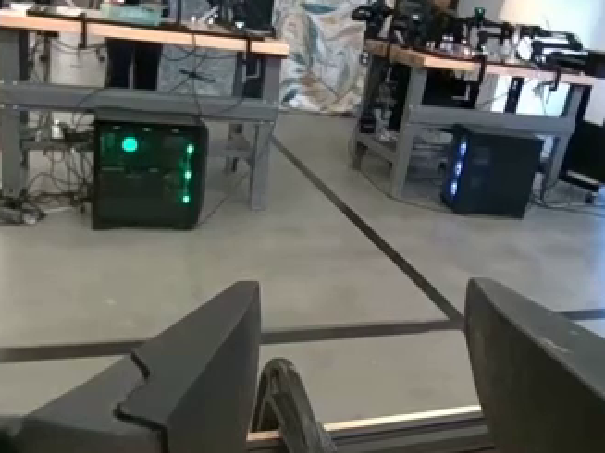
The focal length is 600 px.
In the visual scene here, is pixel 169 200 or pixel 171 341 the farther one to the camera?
pixel 169 200

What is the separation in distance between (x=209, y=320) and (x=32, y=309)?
2.06 meters

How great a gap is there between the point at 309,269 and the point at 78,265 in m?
0.90

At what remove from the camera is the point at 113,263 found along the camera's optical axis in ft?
7.54

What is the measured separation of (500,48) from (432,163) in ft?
2.63

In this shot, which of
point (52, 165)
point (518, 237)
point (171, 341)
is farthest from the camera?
point (518, 237)

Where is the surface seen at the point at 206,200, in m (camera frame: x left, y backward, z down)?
(0.488, -3.062, -0.134)

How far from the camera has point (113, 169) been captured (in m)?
2.50

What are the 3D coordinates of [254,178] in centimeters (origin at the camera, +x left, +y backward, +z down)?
(23.6, -296.8, -23.9)

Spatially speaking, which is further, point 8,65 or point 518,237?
point 518,237

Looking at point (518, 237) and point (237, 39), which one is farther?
point (518, 237)

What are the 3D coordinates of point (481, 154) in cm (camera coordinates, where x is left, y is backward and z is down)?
(-95.7, -316.6, -38.6)

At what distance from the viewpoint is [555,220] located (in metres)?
3.45

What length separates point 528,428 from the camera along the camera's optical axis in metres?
0.08

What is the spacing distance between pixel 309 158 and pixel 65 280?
7.197 feet

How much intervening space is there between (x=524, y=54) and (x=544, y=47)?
0.12 meters

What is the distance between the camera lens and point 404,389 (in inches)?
70.69

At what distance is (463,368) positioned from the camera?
1931mm

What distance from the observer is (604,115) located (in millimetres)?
3656

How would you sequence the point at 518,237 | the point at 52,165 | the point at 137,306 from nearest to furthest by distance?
the point at 137,306 < the point at 52,165 < the point at 518,237

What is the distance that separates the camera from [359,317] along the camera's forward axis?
2.17 metres

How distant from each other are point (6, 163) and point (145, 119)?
2.030 feet

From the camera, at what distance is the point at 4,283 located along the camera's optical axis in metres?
2.07
